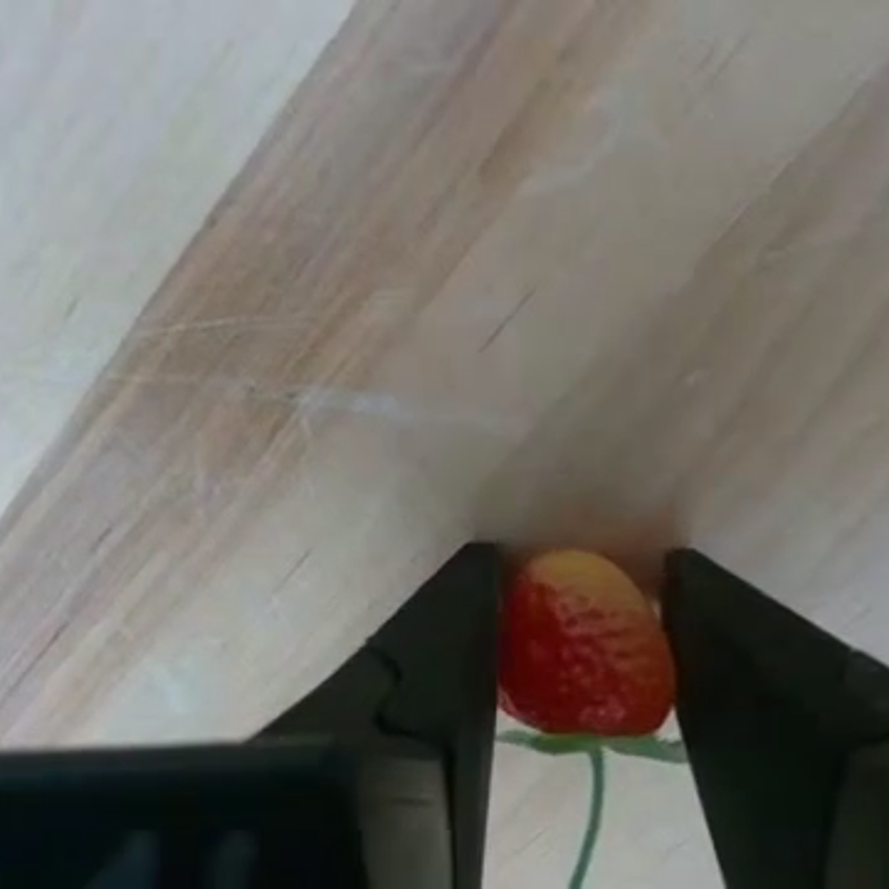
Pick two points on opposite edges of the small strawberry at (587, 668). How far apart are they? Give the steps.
Real span: about 2.1 cm
Edges: (587, 551), (587, 734)
Apparent span = 734 - 551 = 183 px
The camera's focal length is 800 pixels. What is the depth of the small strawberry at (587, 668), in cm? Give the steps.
Depth = focal length * real span / apparent span = 800 * 2.1 / 183 = 9.2 cm
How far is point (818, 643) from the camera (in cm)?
7.6
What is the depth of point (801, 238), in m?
0.09
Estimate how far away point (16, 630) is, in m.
0.11
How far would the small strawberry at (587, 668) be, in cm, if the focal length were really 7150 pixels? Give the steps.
Depth = focal length * real span / apparent span = 7150 * 2.1 / 183 = 82.0 cm
